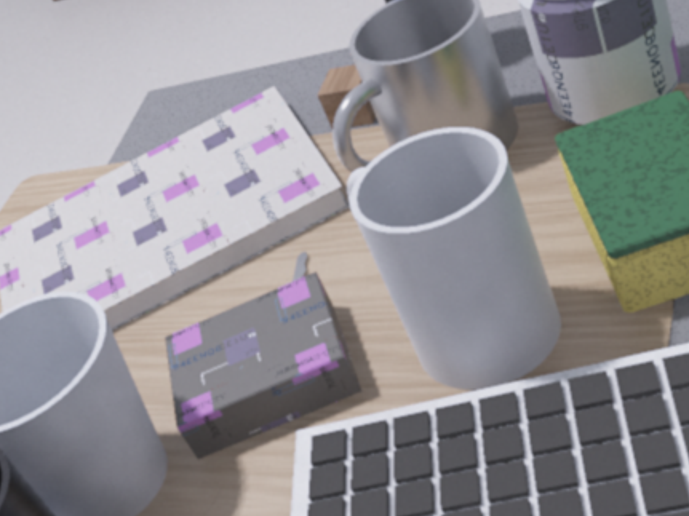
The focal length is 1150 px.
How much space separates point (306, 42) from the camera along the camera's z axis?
7.379 feet

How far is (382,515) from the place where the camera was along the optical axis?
1.516 ft

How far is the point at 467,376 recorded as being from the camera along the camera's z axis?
515mm

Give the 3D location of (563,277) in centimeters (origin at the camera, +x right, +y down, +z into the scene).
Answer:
(10.4, 0.9, 55.5)

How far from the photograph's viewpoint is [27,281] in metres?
0.69

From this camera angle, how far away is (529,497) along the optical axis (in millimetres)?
448

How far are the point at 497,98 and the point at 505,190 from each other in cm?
17.1

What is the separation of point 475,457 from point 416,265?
0.268ft

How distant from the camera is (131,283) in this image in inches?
25.71

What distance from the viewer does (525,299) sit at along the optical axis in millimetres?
498

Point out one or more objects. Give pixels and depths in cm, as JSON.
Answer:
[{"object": "book", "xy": [173, 214], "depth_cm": 69.2}, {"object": "mug", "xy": [461, 261], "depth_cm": 47.2}, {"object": "keyboard", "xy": [649, 500], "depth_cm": 42.5}, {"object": "cup", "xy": [77, 433], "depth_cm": 48.7}]

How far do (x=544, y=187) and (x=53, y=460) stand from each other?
28.9 centimetres

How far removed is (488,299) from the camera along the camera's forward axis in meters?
0.49

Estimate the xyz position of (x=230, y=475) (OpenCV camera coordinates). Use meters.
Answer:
(-0.053, 0.102, 0.533)
